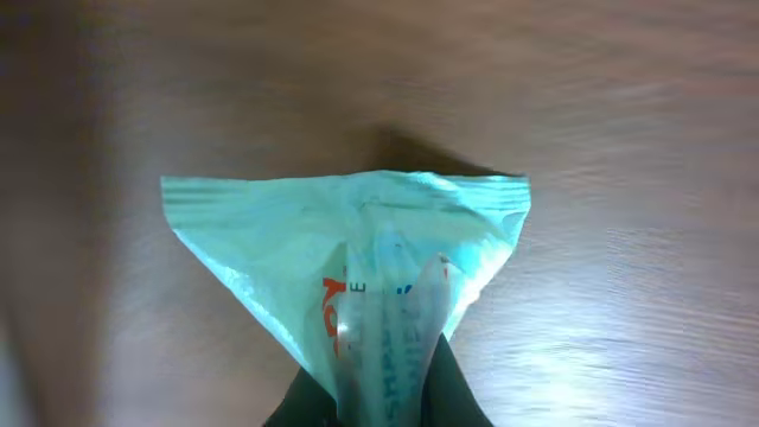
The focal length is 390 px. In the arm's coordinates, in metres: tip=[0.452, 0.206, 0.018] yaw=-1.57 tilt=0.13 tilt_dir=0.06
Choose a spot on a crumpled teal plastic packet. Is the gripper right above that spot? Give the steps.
Crumpled teal plastic packet: at (357, 250)
Where the gripper would land: (376, 305)
Gap right in the image ≈ -0.004 m
Gap up in the image ≈ 0.029 m
Image right, in the arm's axes = (cos(yaw), sin(yaw)) = (cos(-1.57), sin(-1.57)) = (0.001, -1.000)
Image up, in the arm's axes = (-sin(yaw), cos(yaw)) = (1.000, 0.001)
Move = gap right × image right + gap up × image up = -0.004 × (0.001, -1.000) + 0.029 × (1.000, 0.001) = (0.029, 0.004) m
Goal = tip + move = (0.452, 0.206) + (0.029, 0.004) = (0.481, 0.210) m
Distance to move = √(0.029² + 0.004²) = 0.029 m
Lined up (within 0.02 m)? 0.029 ≥ 0.02, so no
